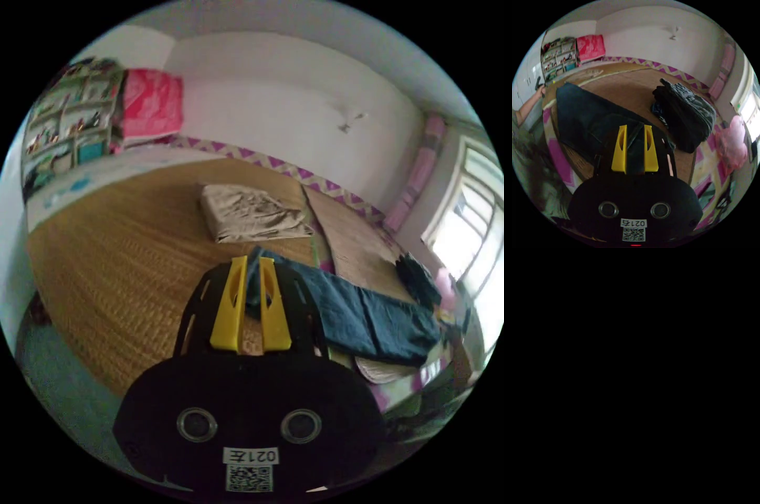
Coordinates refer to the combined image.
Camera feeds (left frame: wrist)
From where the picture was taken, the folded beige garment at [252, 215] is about 47.7 cm away.
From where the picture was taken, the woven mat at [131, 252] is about 26.2 cm away.
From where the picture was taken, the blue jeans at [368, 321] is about 32.6 cm away.
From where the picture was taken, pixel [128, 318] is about 17.7 cm away.
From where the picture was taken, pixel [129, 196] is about 40.8 cm away.
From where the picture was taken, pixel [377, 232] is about 121.9 cm away.
